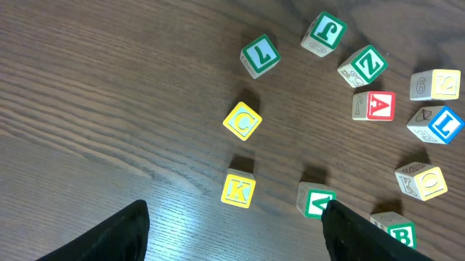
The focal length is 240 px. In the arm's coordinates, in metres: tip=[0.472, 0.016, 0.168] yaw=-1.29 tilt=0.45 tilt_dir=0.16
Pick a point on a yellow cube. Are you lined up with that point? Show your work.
Yellow cube: at (243, 120)
Spot straight below the gripper: (224, 159)
Offset right in the picture ≈ 0.018 m
Offset up in the picture ≈ 0.043 m
Picture right, in the arm's axes = (cos(yaw), sin(yaw)) = (cos(-1.29), sin(-1.29)) = (0.277, -0.961)
Picture up, in the arm's axes = (-sin(yaw), cos(yaw)) = (0.961, 0.277)
Move = offset right * picture right + offset up * picture up = 0.018 * (0.277, -0.961) + 0.043 * (0.961, 0.277) = (0.046, -0.005) m
Goal = tip + move = (0.472, 0.016) + (0.046, -0.005) = (0.518, 0.011) m
Distance to move = sqrt(0.046^2 + (-0.005)^2) = 0.046 m
Lined up (within 0.02 m)? 0.046 >= 0.02, so no
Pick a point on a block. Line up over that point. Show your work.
Block: at (434, 124)
Spot straight below the gripper: (224, 159)
Offset right in the picture ≈ 0.219 m
Offset up in the picture ≈ 0.042 m
Picture right, in the arm's axes = (cos(yaw), sin(yaw)) = (cos(-1.29), sin(-1.29)) = (0.277, -0.961)
Picture up, in the arm's axes = (-sin(yaw), cos(yaw)) = (0.961, 0.277)
Move = offset right * picture right + offset up * picture up = 0.219 * (0.277, -0.961) + 0.042 * (0.961, 0.277) = (0.101, -0.199) m
Goal = tip + move = (0.472, 0.016) + (0.101, -0.199) = (0.573, -0.183) m
Distance to move = sqrt(0.101^2 + (-0.199)^2) = 0.223 m
Already lined up (within 0.02 m)? 0.223 >= 0.02, so no
